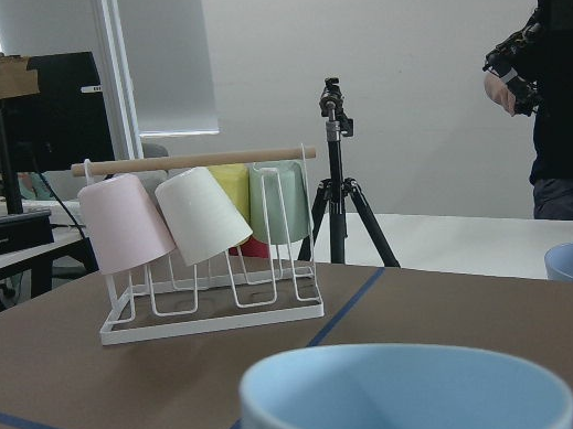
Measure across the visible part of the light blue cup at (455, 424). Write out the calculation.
Actual size ~ 8.6 cm
Edges: (243, 424), (572, 424)
Apparent size = 572 - 243 = 329 px
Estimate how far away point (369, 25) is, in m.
2.425
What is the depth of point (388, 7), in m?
2.373
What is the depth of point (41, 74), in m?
1.417
